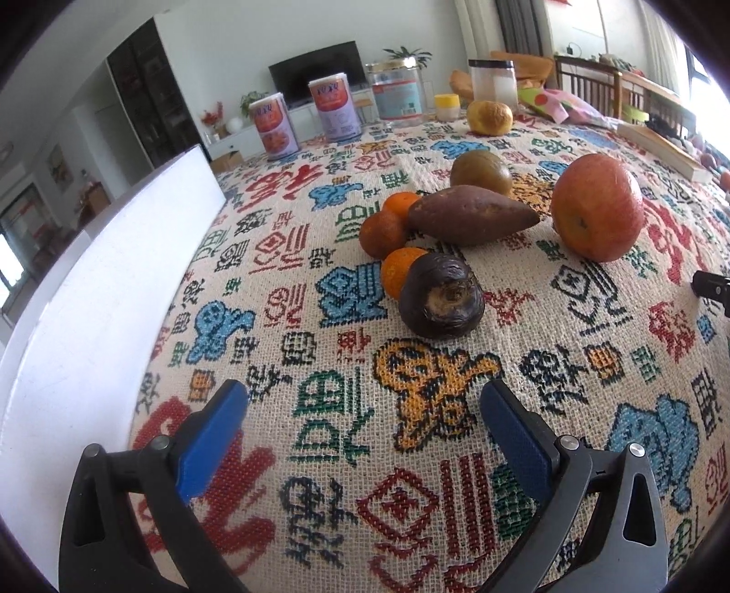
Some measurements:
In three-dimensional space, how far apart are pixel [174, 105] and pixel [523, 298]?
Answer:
roughly 3.49 metres
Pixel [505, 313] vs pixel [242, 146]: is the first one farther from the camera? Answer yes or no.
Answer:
No
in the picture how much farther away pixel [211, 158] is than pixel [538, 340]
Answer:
2.33 metres, approximately.
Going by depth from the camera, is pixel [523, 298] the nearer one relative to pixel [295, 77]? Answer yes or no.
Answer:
Yes
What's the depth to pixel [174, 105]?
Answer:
Roughly 1.96 metres.
